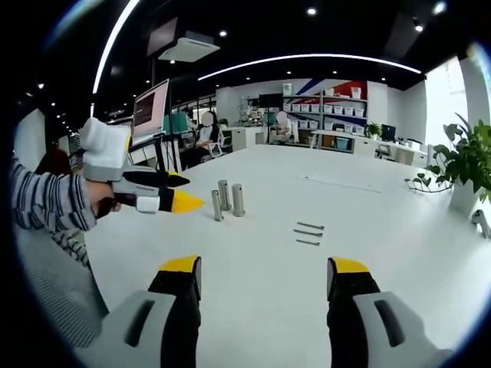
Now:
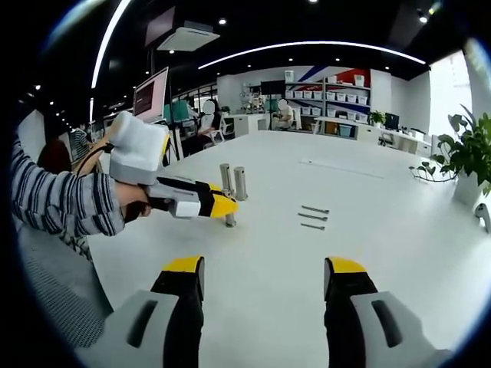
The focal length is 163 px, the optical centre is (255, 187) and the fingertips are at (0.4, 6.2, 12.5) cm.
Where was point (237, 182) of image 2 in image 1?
[234, 198]
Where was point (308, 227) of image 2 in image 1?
[303, 243]
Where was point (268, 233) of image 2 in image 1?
[265, 248]
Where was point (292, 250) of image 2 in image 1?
[288, 265]
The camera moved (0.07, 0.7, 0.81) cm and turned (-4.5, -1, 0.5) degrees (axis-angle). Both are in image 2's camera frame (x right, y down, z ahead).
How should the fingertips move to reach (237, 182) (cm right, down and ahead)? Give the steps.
In image 1: (234, 198)
Lens distortion: small
Without the rotation = (234, 198) rotated by (4.5, 1, -0.5) degrees = (237, 185)
Shift in y = 185 - 182 = 3 px, too small to triangulate
Depth by eye ~ 30.7 cm
Right of the camera = (x - centre x) * depth / focal length = (237 - 255) * 30.7 / 163 = -3.4 cm
Down from the camera = (y - centre y) * depth / focal length = (182 - 187) * 30.7 / 163 = -0.9 cm
From the fingertips = (right, down, depth) - fingertips = (-3.4, -0.9, 30.7) - (0.4, 6.2, 12.5) = (-3.8, -7.1, 18.2) cm
Between the fingers? no
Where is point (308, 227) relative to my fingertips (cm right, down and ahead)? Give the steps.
In image 1: (303, 243)
Lens distortion: small
Without the rotation = (303, 243) rotated by (4.5, 1, -0.5) degrees = (305, 229)
Shift in x = 305 - 308 = -3 px, too small to triangulate
Depth by eye ~ 24.2 cm
Right of the camera ~ 8.4 cm
Down from the camera ~ 6.3 cm
From the fingertips = (right, down, depth) - fingertips = (8.4, 6.3, 24.2) - (0.4, 6.2, 12.5) = (8.0, 0.1, 11.7) cm
Between the fingers? no
